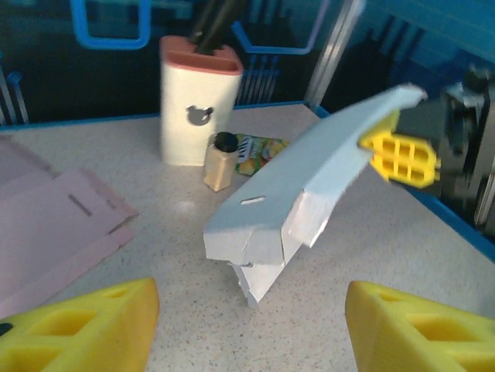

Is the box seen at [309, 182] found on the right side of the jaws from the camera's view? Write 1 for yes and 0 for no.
1
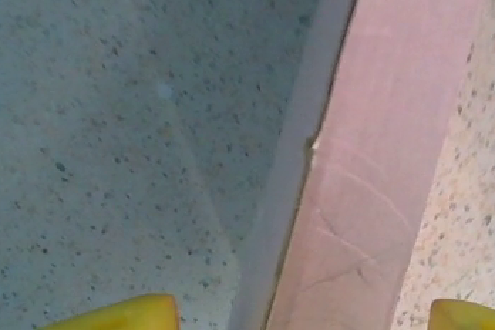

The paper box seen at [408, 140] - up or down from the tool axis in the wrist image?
up
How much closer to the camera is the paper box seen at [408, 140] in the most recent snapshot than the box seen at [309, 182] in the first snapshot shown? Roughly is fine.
4 in
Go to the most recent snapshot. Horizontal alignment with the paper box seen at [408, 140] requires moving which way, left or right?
right
